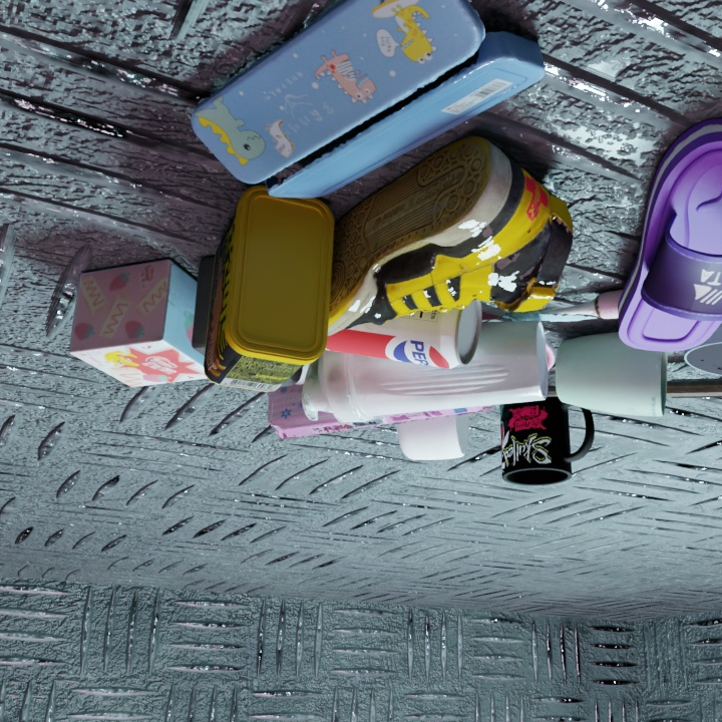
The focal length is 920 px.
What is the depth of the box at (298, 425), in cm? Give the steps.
Edge pixels: (276, 435), (488, 407)
True size parallel to the image plane ≈ 22.0 cm
Size in pixels = sqrt((488 - 276)^2 + (435 - 407)^2) = 214 px
Depth = focal length * true size / size in pixels = 920 * 22.0 / 214 = 94.6 cm
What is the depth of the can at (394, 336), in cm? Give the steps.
Edge pixels: (326, 349), (482, 318)
True size parallel to the image plane ≈ 13.4 cm
Size in pixels = sqrt((482 - 326)^2 + (349 - 318)^2) = 159 px
Depth = focal length * true size / size in pixels = 920 * 13.4 / 159 = 77.5 cm
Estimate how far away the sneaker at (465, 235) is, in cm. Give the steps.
Edge pixels: (334, 234), (573, 234)
True size parallel to the image plane ≈ 18.2 cm
Size in pixels = 573 - 334 = 239 px
Depth = focal length * true size / size in pixels = 920 * 18.2 / 239 = 70.1 cm
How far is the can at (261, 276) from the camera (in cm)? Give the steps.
Edge pixels: (261, 185), (237, 388)
True size parallel to the image plane ≈ 15.6 cm
Size in pixels = sqrt((261 - 237)^2 + (388 - 185)^2) = 204 px
Depth = focal length * true size / size in pixels = 920 * 15.6 / 204 = 70.4 cm
